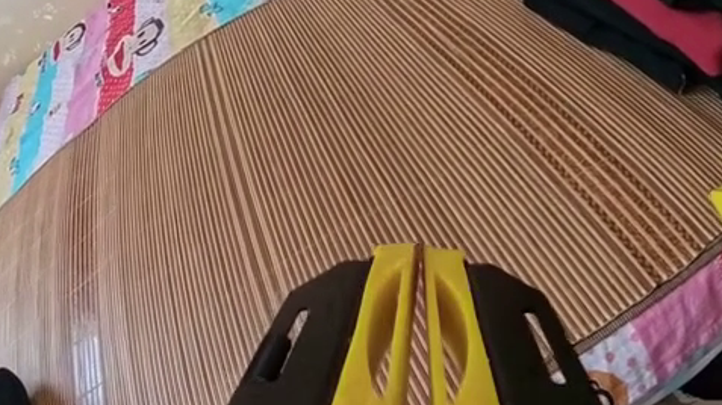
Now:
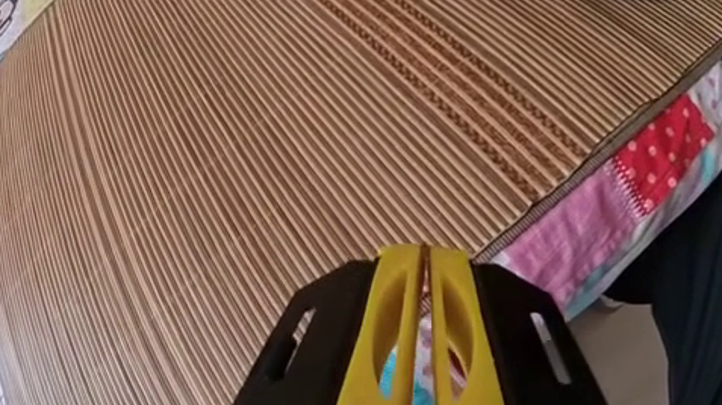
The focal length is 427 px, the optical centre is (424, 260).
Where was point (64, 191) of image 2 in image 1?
[212, 211]
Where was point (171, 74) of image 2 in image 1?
[334, 129]
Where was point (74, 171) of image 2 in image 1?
[226, 195]
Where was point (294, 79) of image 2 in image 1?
[453, 154]
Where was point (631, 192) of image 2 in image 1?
out of view
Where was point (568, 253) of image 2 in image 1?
[681, 330]
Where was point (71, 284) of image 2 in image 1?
[210, 297]
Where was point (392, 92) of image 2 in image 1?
[542, 179]
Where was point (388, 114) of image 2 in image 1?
[537, 196]
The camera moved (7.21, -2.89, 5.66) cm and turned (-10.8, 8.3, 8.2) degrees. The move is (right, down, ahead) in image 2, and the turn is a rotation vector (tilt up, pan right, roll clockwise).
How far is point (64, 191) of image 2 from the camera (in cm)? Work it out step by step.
Match in image 1: (212, 211)
Lens distortion: too large to triangulate
Estimated depth ≈ 41.0 cm
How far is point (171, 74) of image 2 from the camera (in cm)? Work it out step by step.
Match in image 1: (334, 129)
Lens distortion: too large to triangulate
Estimated depth ≈ 42.2 cm
